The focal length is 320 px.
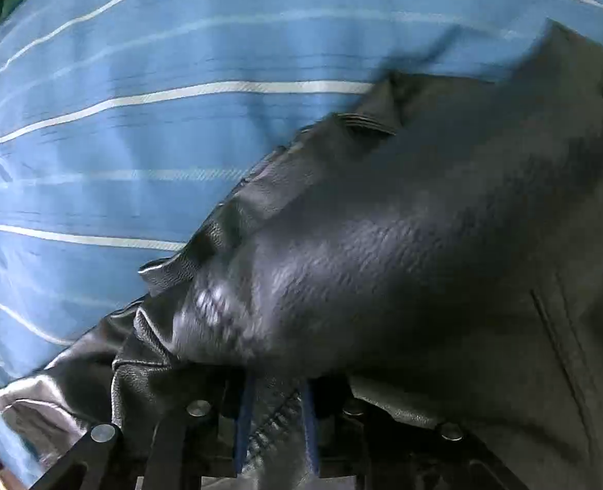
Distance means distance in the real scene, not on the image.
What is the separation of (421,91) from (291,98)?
4.7cm

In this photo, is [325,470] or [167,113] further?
[167,113]

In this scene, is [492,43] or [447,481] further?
[492,43]

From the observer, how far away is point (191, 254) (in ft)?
0.360

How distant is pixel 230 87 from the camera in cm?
10.9

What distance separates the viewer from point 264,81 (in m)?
0.106

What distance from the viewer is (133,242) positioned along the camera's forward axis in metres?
0.128

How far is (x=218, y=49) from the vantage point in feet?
0.348

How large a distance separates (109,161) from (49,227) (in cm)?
6.2

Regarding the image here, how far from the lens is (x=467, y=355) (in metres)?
0.099

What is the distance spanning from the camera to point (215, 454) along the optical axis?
2.51 inches

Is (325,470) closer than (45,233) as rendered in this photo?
Yes

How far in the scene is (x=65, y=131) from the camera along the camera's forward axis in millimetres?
121

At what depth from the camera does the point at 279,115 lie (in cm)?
10.8

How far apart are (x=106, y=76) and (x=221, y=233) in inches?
3.89

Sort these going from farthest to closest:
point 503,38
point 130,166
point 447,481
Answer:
point 130,166 > point 503,38 > point 447,481

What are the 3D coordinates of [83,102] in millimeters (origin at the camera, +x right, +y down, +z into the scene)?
(-105, -72, 117)

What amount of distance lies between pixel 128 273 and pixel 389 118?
12.8 cm

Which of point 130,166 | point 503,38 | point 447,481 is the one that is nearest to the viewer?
point 447,481

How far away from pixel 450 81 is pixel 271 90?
0.216 feet

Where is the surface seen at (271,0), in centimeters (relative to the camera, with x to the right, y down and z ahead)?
(-1.0, -9.8, 9.8)

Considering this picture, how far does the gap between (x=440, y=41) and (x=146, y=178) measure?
0.425 ft

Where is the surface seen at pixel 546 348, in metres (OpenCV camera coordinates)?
(0.099, 0.039, 0.093)
